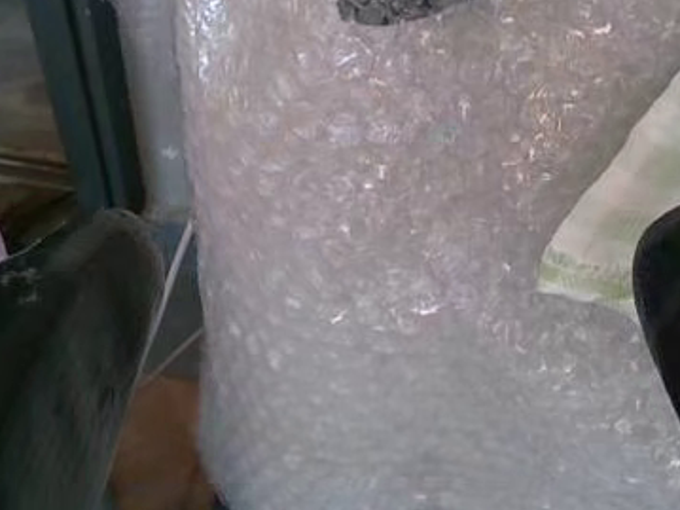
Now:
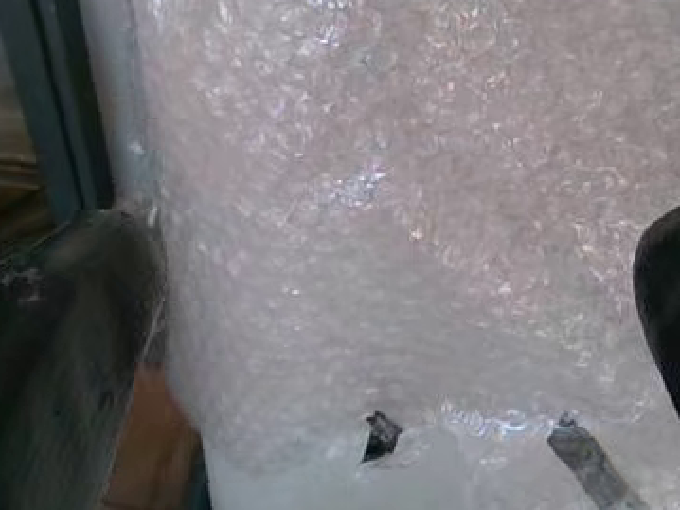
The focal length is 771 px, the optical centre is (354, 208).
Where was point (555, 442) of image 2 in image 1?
out of view
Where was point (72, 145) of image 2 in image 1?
[102, 152]
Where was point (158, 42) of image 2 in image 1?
[203, 109]
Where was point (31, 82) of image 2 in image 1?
[62, 87]
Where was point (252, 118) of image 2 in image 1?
[308, 203]
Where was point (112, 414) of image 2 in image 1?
on the gripper
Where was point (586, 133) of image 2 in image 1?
out of view
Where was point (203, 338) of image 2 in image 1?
[237, 423]
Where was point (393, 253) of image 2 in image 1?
[460, 356]
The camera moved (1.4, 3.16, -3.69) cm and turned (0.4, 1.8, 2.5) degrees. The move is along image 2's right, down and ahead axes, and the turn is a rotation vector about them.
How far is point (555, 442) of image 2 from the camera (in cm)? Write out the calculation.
Match in image 1: out of view, so can't triangulate
Depth by eye: about 31.4 cm
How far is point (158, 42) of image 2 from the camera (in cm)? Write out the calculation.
Match in image 1: (203, 109)
Lens distortion: small
Corrected for the turn = (203, 109) rotated by (-0.4, -1.8, -2.5) degrees = (174, 121)
Disparity in y = 121 - 42 = 79 px
Pixels from centre = 121 - 208 = -87 px
Depth = (focal length * move down - pixels from centre * move ahead) / disparity = (771 * 3.16 - (-87) * (-3.69)) / 79 = (2436.36 - 321.03) / 79 = 2115.33 / 79 = 26.8 cm
